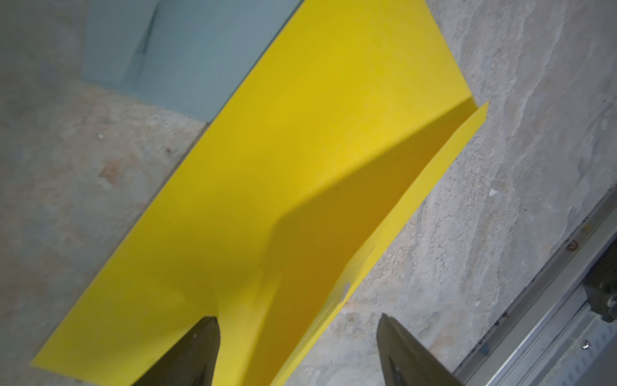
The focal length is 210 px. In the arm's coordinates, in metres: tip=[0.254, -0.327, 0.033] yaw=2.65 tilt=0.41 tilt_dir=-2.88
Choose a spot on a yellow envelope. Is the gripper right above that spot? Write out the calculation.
Yellow envelope: at (350, 118)
Going straight down, the gripper lands at: (293, 309)
Error right in the image ≈ 0.029 m
Error up in the image ≈ 0.084 m
Image right, in the arm's axes = (cos(yaw), sin(yaw)) = (cos(2.65), sin(2.65)) = (-0.882, 0.472)
Image up, in the arm's axes = (-sin(yaw), cos(yaw)) = (-0.472, -0.882)
Move = error right × image right + error up × image up = 0.029 × (-0.882, 0.472) + 0.084 × (-0.472, -0.882) = (-0.065, -0.060) m
New position = tip + move = (0.254, -0.327) + (-0.065, -0.060) = (0.189, -0.387) m
Distance to move = √((-0.065)² + (-0.060)²) = 0.088 m
Lined up (within 0.02 m)? 0.088 ≥ 0.02, so no
